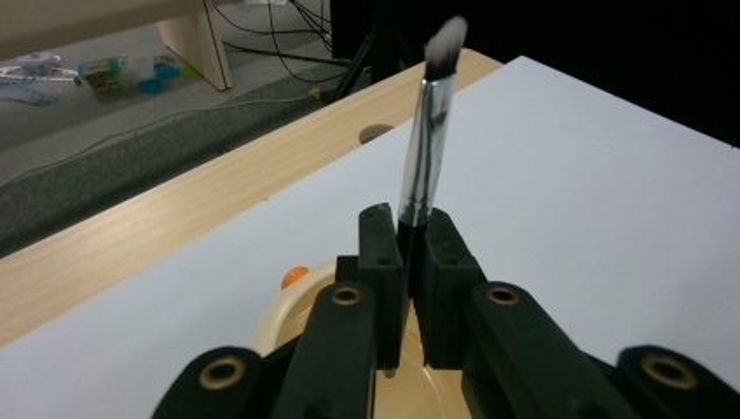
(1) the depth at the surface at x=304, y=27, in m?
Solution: 2.05 m
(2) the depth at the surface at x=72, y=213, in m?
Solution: 1.16 m
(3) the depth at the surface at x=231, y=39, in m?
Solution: 1.94 m
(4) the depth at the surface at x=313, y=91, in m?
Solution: 1.65 m
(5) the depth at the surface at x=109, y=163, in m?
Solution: 1.32 m
